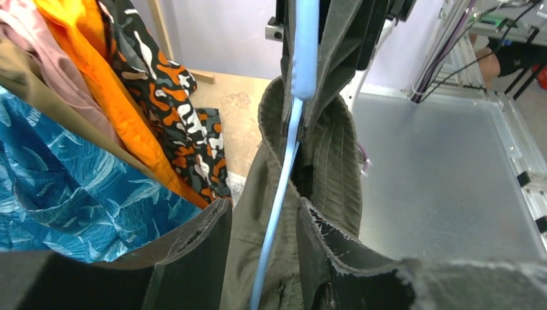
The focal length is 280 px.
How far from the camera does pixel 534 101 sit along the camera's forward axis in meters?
1.963

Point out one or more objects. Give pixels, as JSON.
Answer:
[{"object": "shorts", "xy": [329, 148]}, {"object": "hanger", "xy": [284, 168]}]

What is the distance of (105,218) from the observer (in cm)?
42.8

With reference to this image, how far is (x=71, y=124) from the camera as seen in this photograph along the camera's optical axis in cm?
29.3

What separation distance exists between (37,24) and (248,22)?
551 mm

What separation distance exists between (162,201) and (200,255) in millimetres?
363

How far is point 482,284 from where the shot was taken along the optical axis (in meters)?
0.032

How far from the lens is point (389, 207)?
23.16 inches

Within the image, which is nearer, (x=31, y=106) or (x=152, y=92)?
(x=31, y=106)

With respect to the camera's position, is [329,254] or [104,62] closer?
[329,254]

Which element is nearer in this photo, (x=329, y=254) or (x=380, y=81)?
(x=329, y=254)

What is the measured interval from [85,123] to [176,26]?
0.585 metres

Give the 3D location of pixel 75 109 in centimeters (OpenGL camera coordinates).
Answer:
(-22.6, 5.4, -30.7)

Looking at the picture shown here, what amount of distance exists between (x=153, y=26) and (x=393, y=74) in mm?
674

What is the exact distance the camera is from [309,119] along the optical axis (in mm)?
143

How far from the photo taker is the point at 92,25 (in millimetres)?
330

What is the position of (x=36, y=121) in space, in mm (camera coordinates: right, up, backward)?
(-218, 32, -247)

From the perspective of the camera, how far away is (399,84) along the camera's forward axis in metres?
0.818
